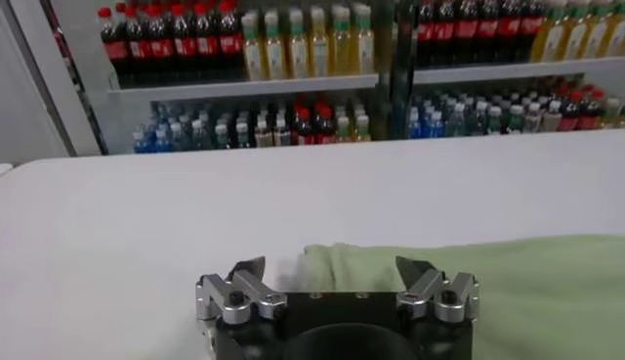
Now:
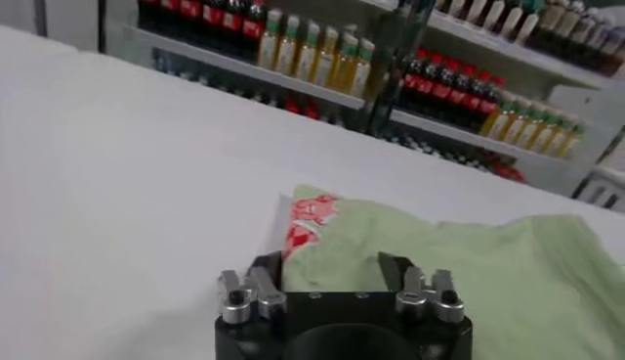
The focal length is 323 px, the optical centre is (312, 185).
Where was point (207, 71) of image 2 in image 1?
[207, 103]
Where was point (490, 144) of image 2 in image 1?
[547, 68]
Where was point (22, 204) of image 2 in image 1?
out of view
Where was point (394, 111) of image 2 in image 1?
[416, 73]
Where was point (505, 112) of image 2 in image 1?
[557, 23]
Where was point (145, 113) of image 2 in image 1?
[76, 242]
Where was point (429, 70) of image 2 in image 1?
[444, 11]
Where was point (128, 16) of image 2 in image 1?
[108, 80]
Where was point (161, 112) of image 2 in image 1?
[100, 228]
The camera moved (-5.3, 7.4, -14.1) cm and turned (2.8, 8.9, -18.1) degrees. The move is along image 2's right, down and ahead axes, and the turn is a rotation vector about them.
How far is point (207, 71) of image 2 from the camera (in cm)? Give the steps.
Match in image 1: (207, 103)
Lens distortion: small
Without the rotation = (207, 103) rotated by (-2.8, -8.9, 18.1) degrees = (181, 77)
Parallax in x = 181 - 207 = -26 px
Pixels from centre = 181 - 312 = -131 px
Depth = (focal length * move right - pixels from centre * move ahead) / parallax = (323 * (-5.3) - (-131) * (-14.1)) / (-26) = (-1711.9 - 1847.1) / (-26) = -3559 / (-26) = 136.9 cm
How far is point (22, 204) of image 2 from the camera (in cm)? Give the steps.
Match in image 1: out of view, so can't triangulate
Depth by eye ~ 21.5 cm
